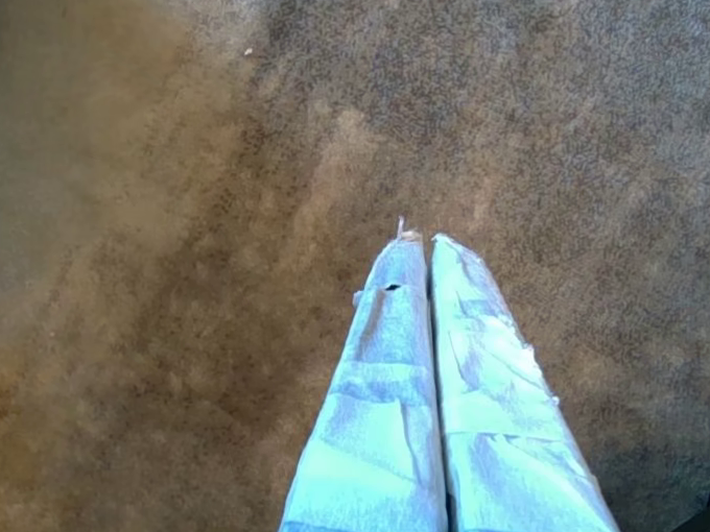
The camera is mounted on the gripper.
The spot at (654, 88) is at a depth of 55 cm.
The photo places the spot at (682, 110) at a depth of 55 cm.
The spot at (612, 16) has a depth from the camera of 55 cm.
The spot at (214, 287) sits 55 cm from the camera.
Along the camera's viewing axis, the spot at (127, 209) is 55 cm out.
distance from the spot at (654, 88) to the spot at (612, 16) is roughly 7 cm
